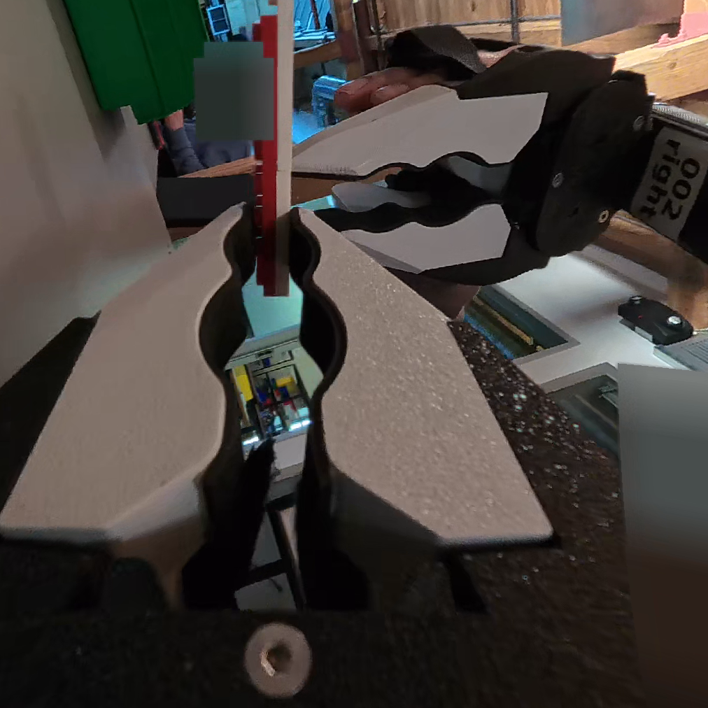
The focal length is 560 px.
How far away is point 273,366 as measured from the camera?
13.412 ft

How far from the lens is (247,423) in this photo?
3.846 meters

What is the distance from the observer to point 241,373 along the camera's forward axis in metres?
4.091

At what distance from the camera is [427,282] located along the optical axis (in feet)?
0.973

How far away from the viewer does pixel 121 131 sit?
0.524m

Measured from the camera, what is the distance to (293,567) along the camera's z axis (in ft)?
1.661

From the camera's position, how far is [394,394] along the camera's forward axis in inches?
3.35

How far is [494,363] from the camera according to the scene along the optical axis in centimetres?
9.3

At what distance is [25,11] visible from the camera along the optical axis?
0.824 feet
